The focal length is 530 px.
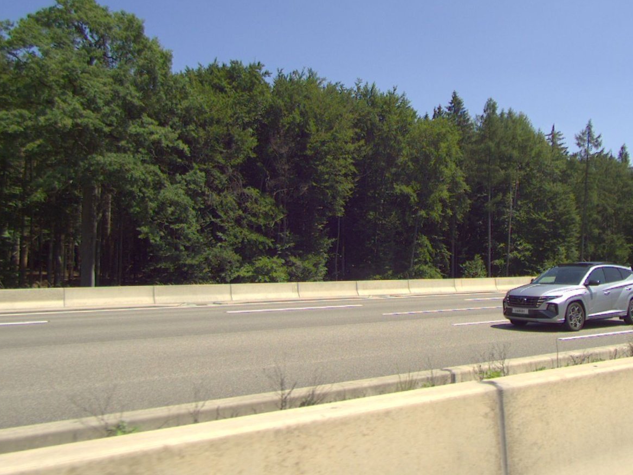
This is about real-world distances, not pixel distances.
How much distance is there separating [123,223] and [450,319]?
4335 centimetres

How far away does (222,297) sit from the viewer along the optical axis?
24611mm

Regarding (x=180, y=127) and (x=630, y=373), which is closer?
(x=630, y=373)

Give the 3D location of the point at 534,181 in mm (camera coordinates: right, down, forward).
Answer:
(31145, -7648, 75619)

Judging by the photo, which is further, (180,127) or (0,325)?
(180,127)

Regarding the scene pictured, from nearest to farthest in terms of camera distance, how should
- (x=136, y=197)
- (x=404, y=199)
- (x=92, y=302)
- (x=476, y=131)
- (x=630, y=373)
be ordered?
(x=630, y=373) → (x=92, y=302) → (x=136, y=197) → (x=404, y=199) → (x=476, y=131)

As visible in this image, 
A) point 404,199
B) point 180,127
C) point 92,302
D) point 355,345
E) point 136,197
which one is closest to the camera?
point 355,345

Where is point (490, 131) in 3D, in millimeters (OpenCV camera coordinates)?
(23300, -13599, 70978)

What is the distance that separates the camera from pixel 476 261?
71.6 m

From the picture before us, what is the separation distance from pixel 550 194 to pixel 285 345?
71.8m

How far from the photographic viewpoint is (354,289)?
2830cm

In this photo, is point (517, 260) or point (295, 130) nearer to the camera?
point (295, 130)

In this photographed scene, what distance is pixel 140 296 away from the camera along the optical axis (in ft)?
75.1

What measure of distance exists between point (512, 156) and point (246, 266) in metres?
44.0

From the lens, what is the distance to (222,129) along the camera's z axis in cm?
4758

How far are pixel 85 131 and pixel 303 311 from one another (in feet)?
91.8

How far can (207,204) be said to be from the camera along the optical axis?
53529mm

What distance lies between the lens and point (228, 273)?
49390 millimetres

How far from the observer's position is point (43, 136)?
33.4 metres

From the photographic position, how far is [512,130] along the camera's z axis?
72197 millimetres

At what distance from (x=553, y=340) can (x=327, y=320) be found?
20.7 ft

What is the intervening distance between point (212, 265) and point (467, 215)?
42.2 meters

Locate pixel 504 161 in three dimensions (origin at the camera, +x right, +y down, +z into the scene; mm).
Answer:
(26250, -10102, 73767)
